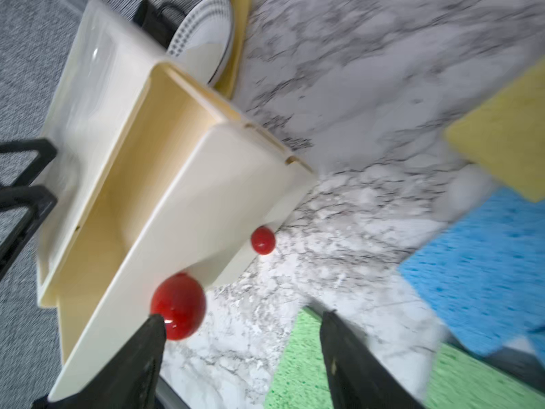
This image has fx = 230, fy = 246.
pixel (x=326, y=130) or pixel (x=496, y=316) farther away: pixel (x=326, y=130)
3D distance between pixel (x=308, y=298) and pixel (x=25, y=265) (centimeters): 66
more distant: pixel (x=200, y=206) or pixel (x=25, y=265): pixel (x=25, y=265)
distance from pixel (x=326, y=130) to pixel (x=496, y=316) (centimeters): 22
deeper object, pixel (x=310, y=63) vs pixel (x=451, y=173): pixel (x=310, y=63)
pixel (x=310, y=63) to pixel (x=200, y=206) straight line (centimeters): 31
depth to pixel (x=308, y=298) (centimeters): 28
